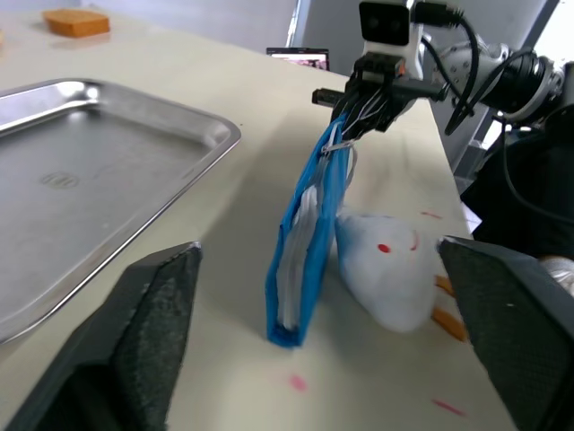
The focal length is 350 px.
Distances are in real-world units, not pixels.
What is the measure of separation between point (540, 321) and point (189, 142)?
13.55 inches

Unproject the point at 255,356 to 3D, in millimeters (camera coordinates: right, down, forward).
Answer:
(-17, 72, 178)

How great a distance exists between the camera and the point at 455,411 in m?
0.173

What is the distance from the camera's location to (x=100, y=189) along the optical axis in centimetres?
27.2

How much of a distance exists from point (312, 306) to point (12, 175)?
0.254 metres

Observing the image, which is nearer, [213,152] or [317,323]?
[317,323]

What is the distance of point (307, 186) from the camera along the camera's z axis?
19.3cm

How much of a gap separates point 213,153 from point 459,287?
270mm

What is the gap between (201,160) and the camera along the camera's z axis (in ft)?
1.029

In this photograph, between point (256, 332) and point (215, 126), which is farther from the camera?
point (215, 126)

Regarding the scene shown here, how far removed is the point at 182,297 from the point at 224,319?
11.3 centimetres

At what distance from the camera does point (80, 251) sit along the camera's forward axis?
214 mm

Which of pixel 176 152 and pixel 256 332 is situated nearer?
pixel 256 332

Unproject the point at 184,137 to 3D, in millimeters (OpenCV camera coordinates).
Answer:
(-109, -81, 367)

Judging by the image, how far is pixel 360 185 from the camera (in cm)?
35.1

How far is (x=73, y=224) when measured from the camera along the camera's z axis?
0.772 feet

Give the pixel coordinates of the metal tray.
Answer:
[62,180]

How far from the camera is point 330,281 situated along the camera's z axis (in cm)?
23.2
